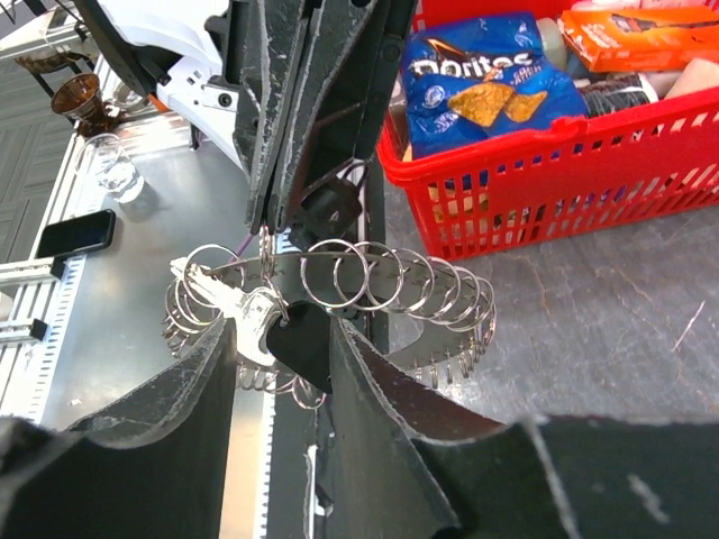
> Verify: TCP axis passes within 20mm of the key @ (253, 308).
Yes.
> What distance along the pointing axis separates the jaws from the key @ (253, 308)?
7mm.
